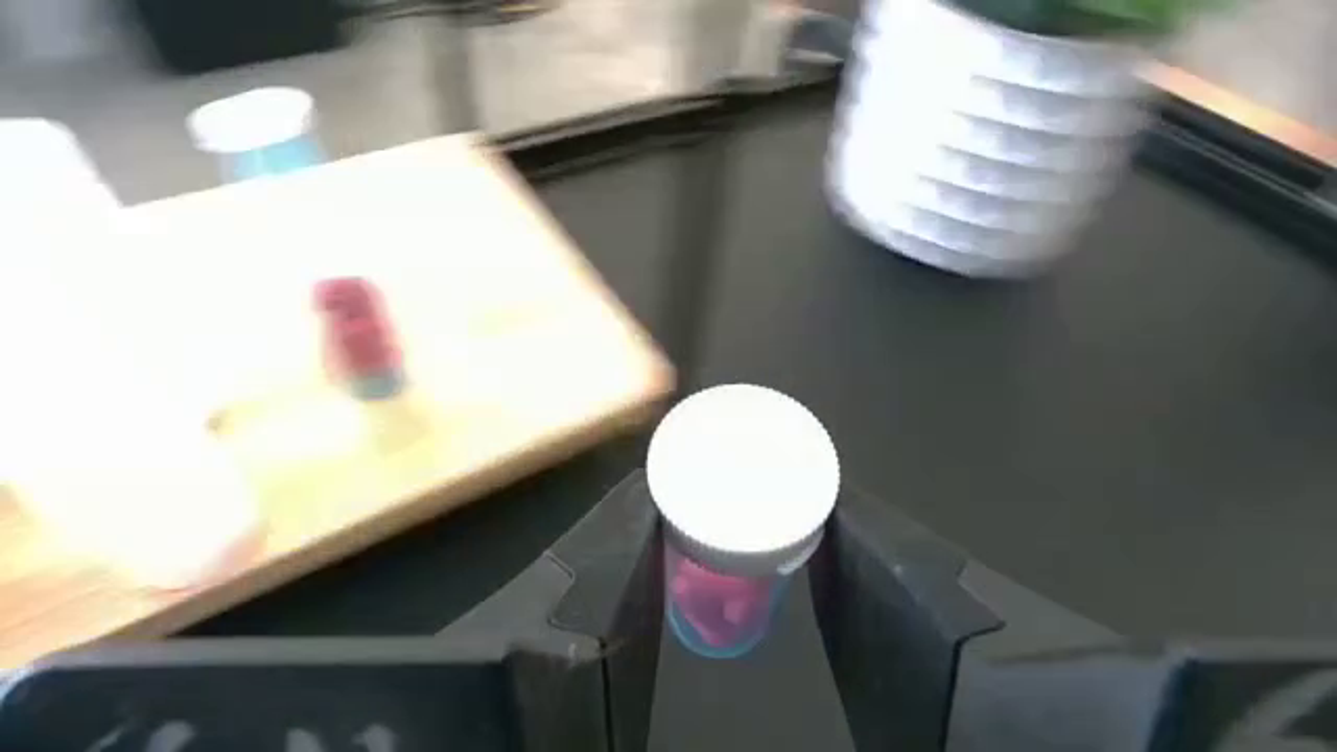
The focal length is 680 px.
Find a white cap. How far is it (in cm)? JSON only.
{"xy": [740, 462], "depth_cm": 9.1}
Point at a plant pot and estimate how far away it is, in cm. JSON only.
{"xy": [991, 115], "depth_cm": 30.7}
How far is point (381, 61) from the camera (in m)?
2.24
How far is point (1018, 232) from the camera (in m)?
0.35
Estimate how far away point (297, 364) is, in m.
0.24
